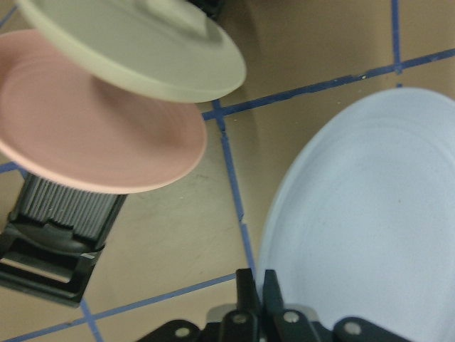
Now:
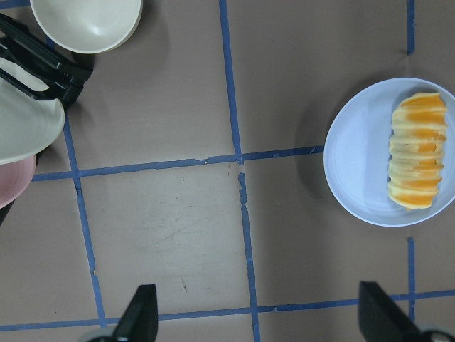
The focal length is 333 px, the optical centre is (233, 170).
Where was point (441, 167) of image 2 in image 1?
out of view
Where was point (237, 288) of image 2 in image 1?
hidden
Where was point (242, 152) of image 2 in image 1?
[401, 60]
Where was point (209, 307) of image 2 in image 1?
hidden
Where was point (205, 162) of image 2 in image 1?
[363, 77]
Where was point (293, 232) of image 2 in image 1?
hidden
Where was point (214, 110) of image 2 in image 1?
[374, 13]
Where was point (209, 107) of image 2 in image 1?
[369, 11]
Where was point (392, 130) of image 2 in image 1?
out of view
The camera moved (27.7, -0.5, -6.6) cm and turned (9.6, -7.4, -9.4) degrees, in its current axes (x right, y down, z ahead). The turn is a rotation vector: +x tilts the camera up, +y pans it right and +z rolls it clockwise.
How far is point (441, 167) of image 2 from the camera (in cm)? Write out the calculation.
In image 1: out of view, so can't triangulate
Depth ≈ 43.1 cm
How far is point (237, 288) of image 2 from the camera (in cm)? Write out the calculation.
In image 1: hidden, so can't triangulate
Depth ≈ 52.4 cm
